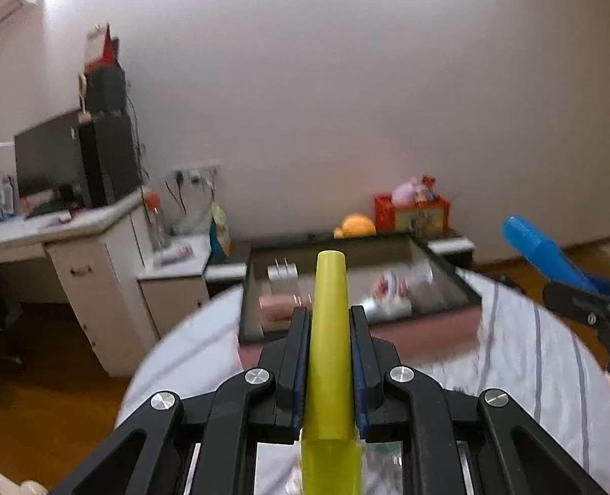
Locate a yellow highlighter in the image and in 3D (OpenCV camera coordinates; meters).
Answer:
[330,347], at (0.008, 0.032, 0.095)

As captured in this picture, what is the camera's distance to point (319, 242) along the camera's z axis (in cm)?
51.0

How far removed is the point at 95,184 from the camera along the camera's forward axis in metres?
1.014

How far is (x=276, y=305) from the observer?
1.002 feet

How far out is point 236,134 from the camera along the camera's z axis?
1322mm

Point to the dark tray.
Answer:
(453, 282)

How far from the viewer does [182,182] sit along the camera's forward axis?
1.368 m

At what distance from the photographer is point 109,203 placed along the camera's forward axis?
1062 mm

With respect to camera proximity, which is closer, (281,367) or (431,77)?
(281,367)

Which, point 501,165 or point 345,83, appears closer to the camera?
point 345,83

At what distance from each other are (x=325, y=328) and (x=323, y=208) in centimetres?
141.2

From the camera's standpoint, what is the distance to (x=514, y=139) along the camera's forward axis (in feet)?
4.724

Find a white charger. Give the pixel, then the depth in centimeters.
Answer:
[283,274], 41.8 centimeters

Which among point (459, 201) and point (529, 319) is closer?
point (529, 319)

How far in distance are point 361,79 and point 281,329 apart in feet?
4.353

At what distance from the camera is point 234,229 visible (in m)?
1.494

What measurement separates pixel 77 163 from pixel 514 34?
2.342 metres

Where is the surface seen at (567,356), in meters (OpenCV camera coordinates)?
(0.308, 0.135, 0.251)

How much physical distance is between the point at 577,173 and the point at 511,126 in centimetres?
82.3

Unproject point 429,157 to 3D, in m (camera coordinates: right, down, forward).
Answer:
(0.633, -0.460, 1.445)
